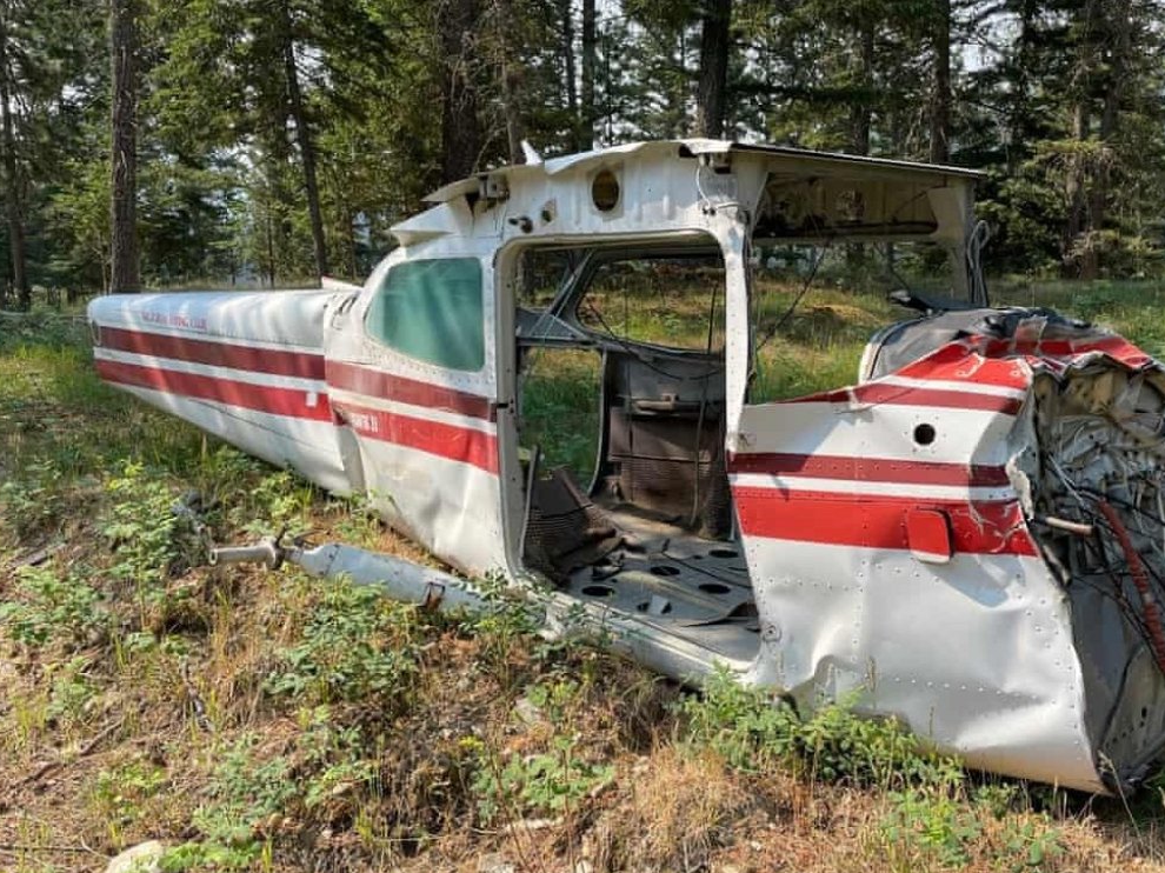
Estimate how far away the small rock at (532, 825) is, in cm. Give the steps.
Opposite edges: (503, 828), (562, 821)
Actual span ≈ 20.0 cm
Span in pixels = √((562 - 503)² + (828 - 821)²) = 59 px
Focal length ≈ 910 px
Distance from the camera = focal length × actual span / span in pixels = 910 × 20.0 / 59 = 308.5 cm
